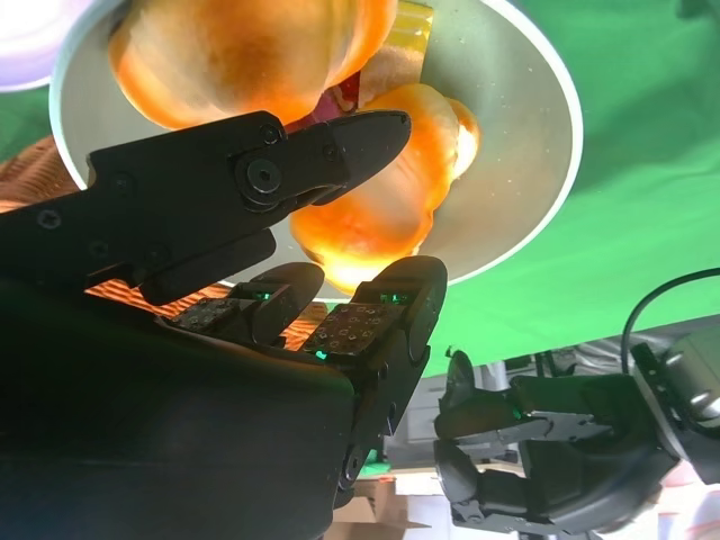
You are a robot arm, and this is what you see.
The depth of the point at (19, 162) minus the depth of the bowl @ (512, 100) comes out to 3 cm.
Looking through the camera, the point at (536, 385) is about 27 cm away.
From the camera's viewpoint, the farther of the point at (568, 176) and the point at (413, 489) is the point at (413, 489).
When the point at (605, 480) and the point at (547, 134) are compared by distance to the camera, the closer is the point at (547, 134).
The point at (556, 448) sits 26 cm from the camera.
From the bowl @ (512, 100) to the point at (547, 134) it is 3 cm.
